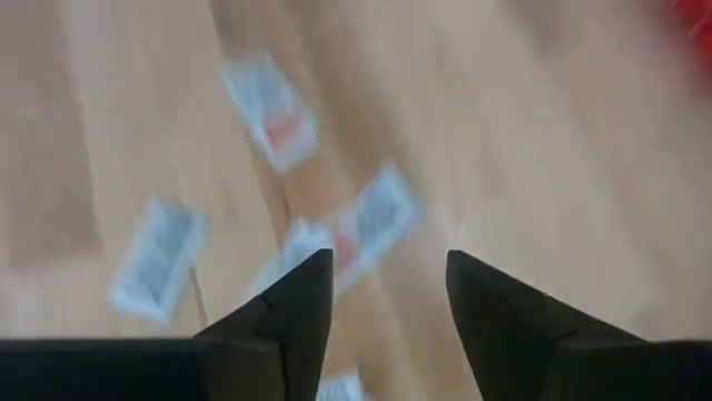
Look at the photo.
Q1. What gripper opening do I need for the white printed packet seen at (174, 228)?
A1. 36 mm

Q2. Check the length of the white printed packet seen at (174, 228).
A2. 57 mm

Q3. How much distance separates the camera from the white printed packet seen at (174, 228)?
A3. 189 mm

